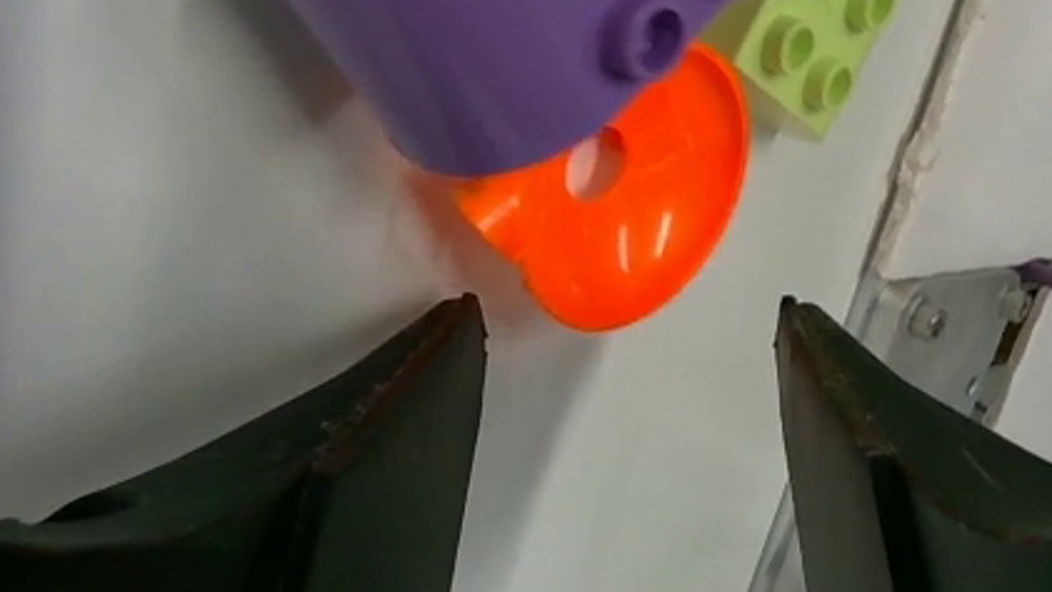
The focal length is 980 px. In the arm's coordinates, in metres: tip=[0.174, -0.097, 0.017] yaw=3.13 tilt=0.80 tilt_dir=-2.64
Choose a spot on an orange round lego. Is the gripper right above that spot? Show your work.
Orange round lego: at (608, 226)
Where the gripper would land: (605, 310)
Gap right in the image ≈ 0.005 m
Gap up in the image ≈ 0.012 m
Image right, in the arm's axes = (cos(yaw), sin(yaw)) = (cos(3.13), sin(3.13)) = (-1.000, 0.012)
Image up, in the arm's axes = (-sin(yaw), cos(yaw)) = (-0.012, -1.000)
Move = gap right × image right + gap up × image up = 0.005 × (-1.000, 0.012) + 0.012 × (-0.012, -1.000) = (-0.005, -0.012) m
Goal = tip + move = (0.174, -0.097) + (-0.005, -0.012) = (0.169, -0.109) m
Length of the move = √((-0.005)² + (-0.012)²) = 0.013 m
Lined up (within 0.02 m)? 0.013 < 0.02, so yes
